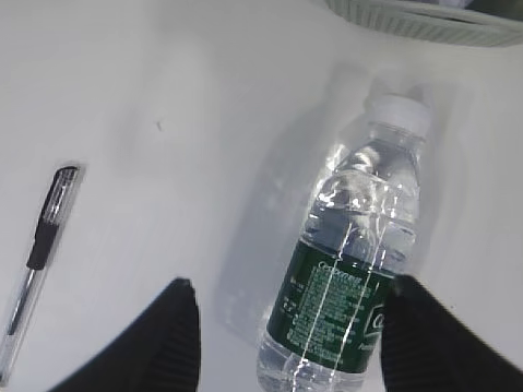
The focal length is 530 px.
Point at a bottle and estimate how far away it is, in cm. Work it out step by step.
Pixel: (323, 331)
Edges: (300, 235), (404, 273)
Size in pixels = sqrt((404 - 300)**2 + (273 - 235)**2) = 111 px
Physical size ~ 6.0 cm
Distance = focal length * physical size / size in pixels = 530 * 6.0 / 111 = 28.6 cm
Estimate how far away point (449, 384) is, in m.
0.077
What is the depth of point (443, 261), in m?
0.329
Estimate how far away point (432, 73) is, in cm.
32.9
